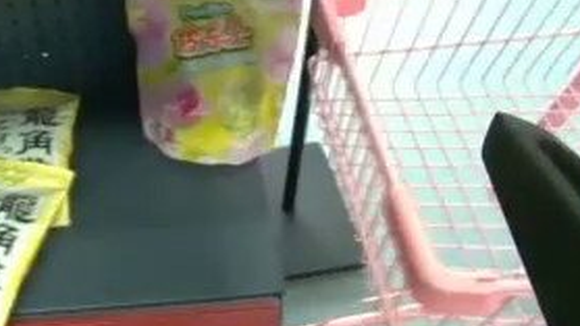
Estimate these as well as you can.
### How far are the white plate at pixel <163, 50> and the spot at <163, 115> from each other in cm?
Can't see any white plate.

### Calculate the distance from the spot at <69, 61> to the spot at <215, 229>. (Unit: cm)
Approx. 25.5 cm.

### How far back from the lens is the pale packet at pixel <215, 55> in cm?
Approx. 66.0 cm.

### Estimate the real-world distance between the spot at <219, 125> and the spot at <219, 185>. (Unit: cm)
Approx. 6.5 cm.

